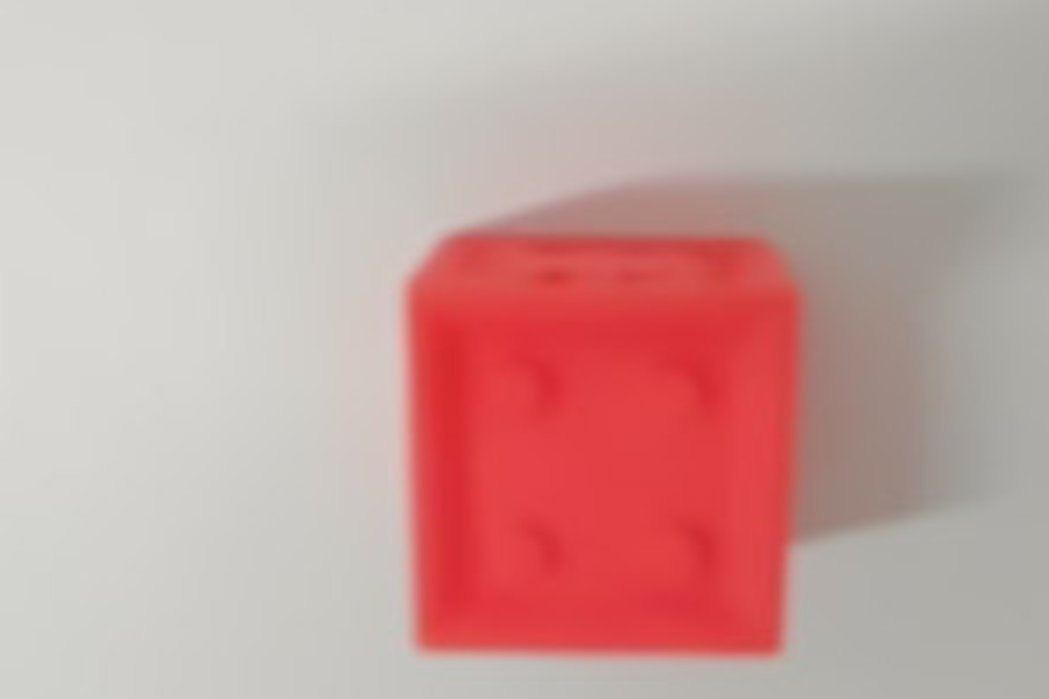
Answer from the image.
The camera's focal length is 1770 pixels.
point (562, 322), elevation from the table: 4.9 centimetres
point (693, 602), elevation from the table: 5.0 centimetres
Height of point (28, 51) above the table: 0.0 centimetres
